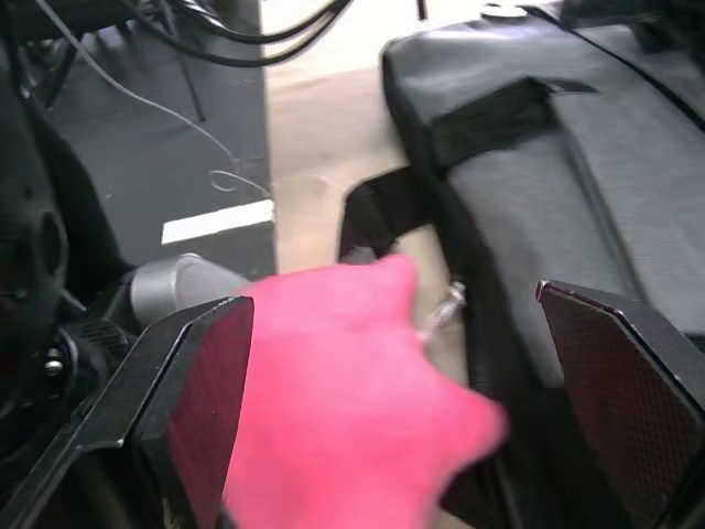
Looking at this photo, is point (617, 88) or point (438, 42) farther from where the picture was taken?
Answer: point (438, 42)
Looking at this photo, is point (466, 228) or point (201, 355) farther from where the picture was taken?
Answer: point (466, 228)
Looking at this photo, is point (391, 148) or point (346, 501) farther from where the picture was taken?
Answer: point (391, 148)
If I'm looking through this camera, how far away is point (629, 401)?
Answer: 6.9 cm
